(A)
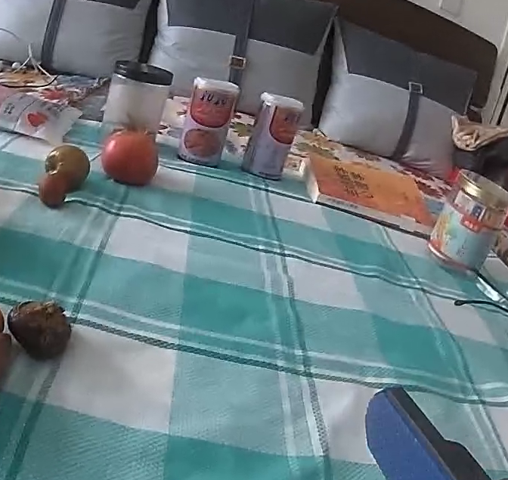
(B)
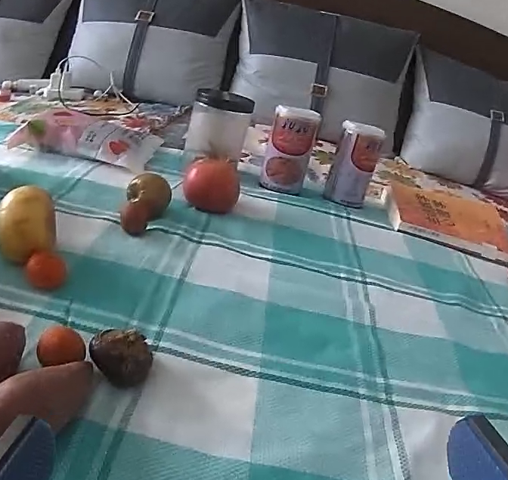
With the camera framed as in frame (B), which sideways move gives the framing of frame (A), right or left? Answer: right
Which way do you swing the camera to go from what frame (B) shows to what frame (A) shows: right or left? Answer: right
